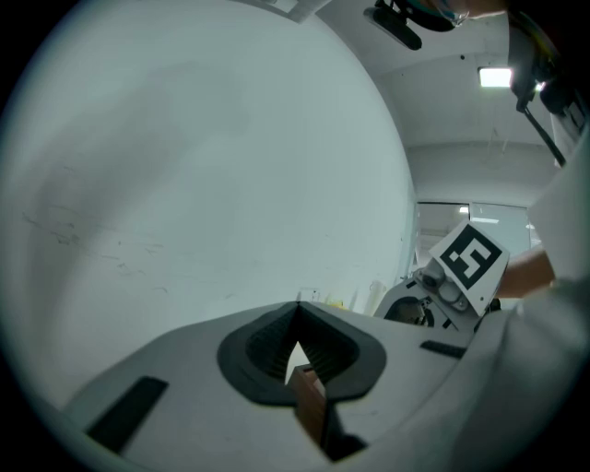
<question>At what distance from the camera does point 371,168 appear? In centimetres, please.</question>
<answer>That's 61.4 cm.</answer>
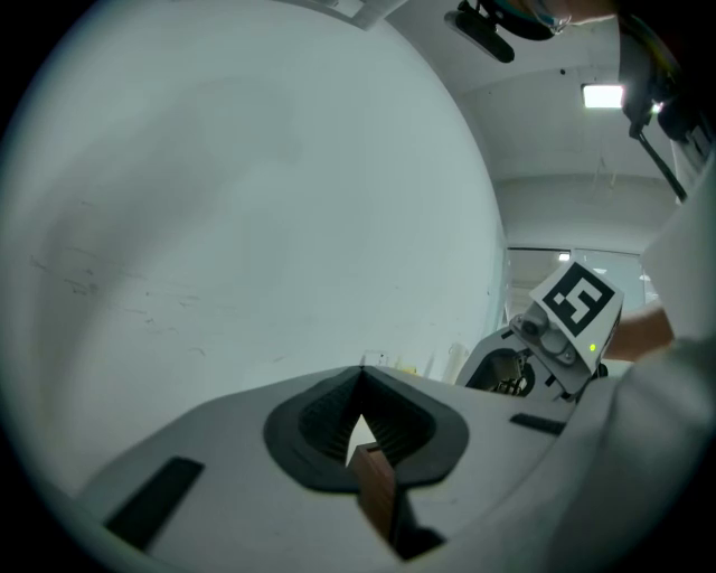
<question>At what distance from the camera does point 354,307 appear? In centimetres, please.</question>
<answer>That's 35.9 cm.</answer>
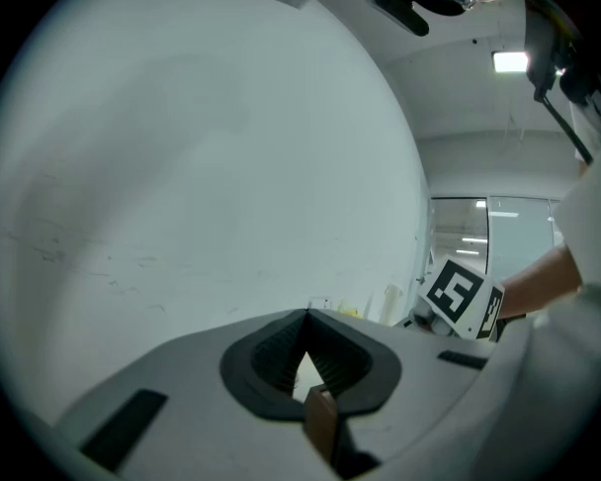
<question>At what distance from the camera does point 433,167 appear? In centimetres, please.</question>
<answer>That's 156.5 cm.</answer>
